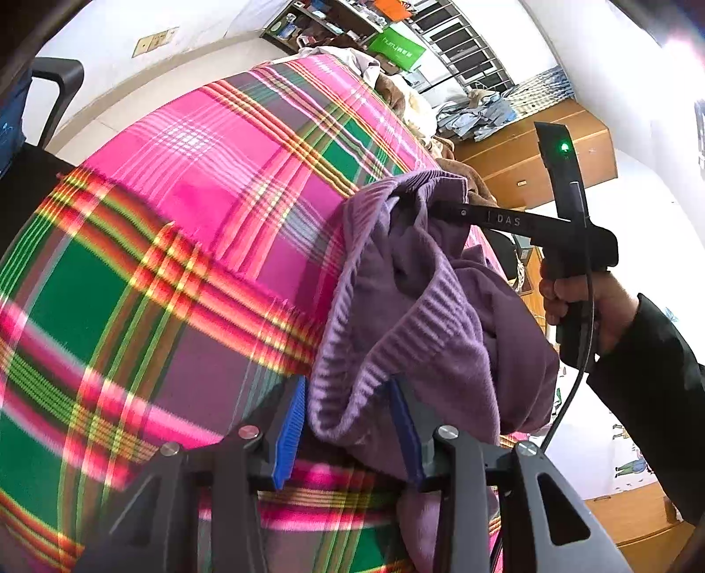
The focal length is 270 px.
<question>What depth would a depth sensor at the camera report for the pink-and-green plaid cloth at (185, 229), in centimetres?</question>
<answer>In camera coordinates, the pink-and-green plaid cloth at (185, 229) has a depth of 9.6 centimeters.</answer>
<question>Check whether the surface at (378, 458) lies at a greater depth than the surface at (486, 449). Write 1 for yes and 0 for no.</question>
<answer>1</answer>
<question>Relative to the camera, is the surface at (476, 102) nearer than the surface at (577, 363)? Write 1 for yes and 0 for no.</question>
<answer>0</answer>
